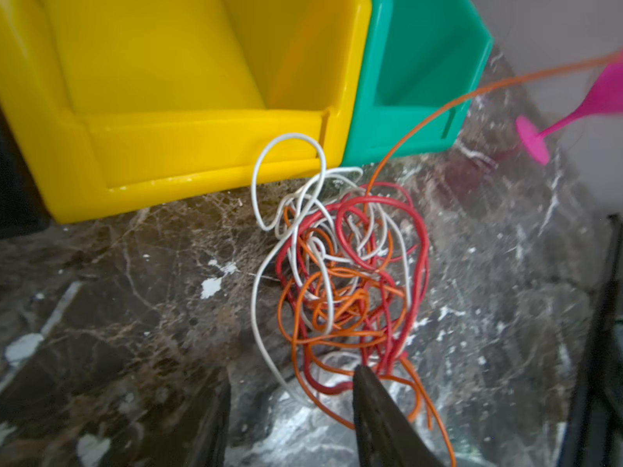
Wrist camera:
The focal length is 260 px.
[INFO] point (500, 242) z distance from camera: 26.6 centimetres
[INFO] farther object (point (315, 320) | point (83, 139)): point (315, 320)
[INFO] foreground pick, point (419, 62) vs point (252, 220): point (252, 220)
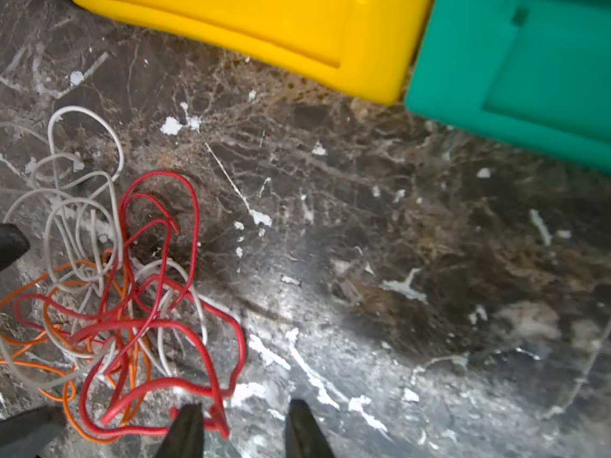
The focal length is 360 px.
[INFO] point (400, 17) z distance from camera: 7.5 centimetres
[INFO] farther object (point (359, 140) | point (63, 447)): point (63, 447)
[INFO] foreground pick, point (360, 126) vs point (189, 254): point (360, 126)
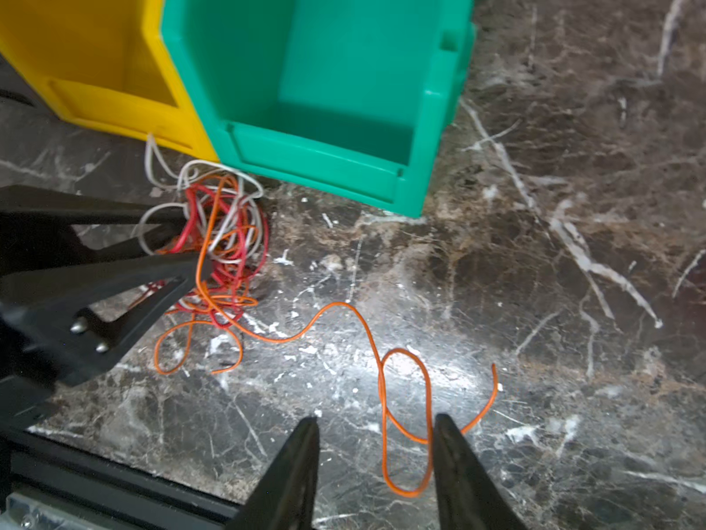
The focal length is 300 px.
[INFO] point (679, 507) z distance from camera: 16.1 centimetres
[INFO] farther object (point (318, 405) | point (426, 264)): point (318, 405)
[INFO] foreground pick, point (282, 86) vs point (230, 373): point (282, 86)
